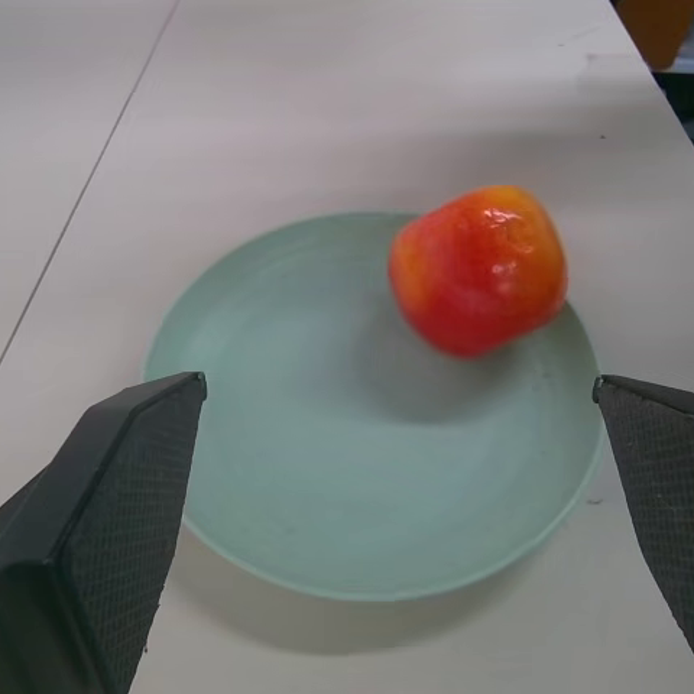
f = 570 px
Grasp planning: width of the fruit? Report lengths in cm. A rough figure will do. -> roughly 7 centimetres
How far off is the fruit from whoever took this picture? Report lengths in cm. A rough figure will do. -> About 23 centimetres from the camera.
